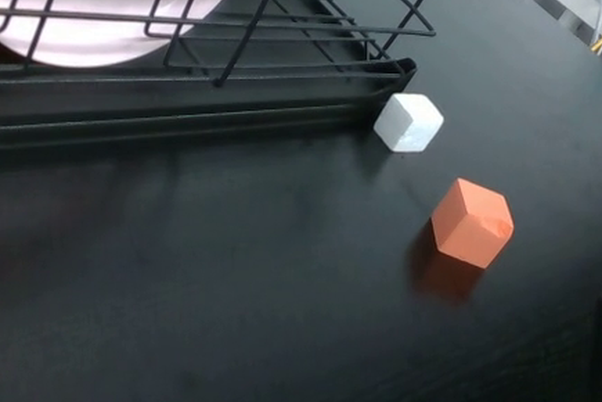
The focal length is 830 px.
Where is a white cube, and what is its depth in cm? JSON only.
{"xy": [410, 122], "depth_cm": 59.9}
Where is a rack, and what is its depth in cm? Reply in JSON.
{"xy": [280, 57], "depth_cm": 62.7}
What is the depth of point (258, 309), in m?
0.42
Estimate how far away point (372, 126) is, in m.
0.62
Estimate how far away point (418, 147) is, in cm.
62.4
